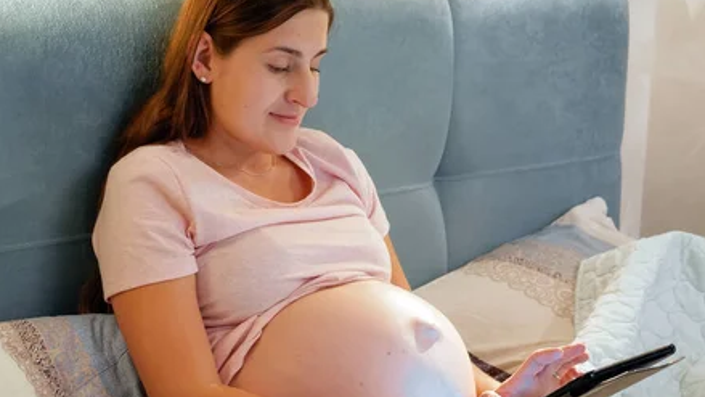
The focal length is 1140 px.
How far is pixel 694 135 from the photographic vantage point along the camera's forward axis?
8.94ft

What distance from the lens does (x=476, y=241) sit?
198 cm

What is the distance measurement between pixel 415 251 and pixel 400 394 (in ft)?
1.82

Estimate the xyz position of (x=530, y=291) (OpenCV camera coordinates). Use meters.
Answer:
(0.29, 0.15, 1.83)

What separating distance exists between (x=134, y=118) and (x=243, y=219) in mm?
210

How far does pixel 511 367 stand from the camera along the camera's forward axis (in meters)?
1.66

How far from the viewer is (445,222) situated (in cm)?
194

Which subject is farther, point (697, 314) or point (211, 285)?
point (697, 314)

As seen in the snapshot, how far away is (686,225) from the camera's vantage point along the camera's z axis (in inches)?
110

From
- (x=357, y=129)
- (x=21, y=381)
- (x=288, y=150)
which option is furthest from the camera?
(x=357, y=129)

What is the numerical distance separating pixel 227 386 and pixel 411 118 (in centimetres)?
68

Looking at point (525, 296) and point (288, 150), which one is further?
point (525, 296)

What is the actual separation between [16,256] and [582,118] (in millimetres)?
1155

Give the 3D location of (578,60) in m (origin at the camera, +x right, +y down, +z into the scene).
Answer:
(0.42, -0.25, 2.11)

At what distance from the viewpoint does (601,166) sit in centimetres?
220

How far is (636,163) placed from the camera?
2740 mm

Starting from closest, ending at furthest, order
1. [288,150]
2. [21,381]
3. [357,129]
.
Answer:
[21,381]
[288,150]
[357,129]

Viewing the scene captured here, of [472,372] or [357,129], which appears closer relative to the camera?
[472,372]

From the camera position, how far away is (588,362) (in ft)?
4.89

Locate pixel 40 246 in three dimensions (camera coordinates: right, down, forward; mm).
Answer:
(-384, 59, 1393)

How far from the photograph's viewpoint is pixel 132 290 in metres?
1.28

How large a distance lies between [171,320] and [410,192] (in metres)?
0.67

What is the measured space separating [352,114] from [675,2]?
1285 mm
